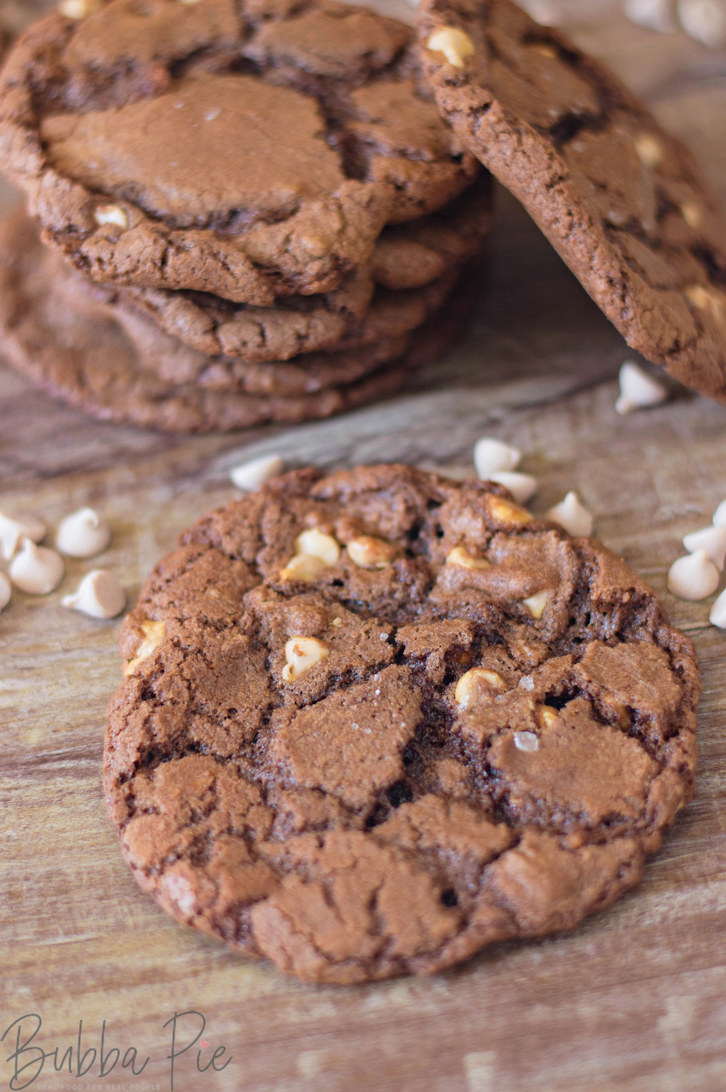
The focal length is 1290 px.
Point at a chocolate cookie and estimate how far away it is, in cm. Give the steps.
Position in the image: (392, 724)
Endpoints: (108, 742), (693, 707)
Apparent size = √((693 - 108)² + (742 - 707)²) = 586 px
Actual size ≈ 9.3 cm
Depth = focal length × actual size / apparent size = 1290 × 9.3 / 586 = 20.5 cm
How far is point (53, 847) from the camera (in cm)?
20.7
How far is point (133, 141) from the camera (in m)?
0.23
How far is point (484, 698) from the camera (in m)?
0.21
